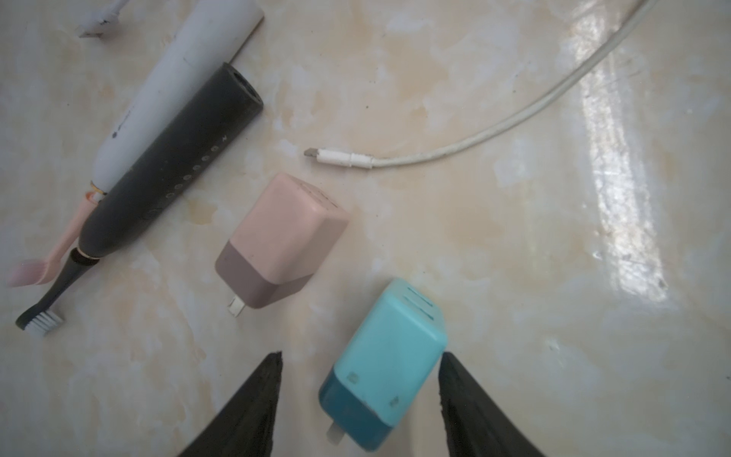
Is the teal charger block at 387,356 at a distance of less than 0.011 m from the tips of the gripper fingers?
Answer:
no
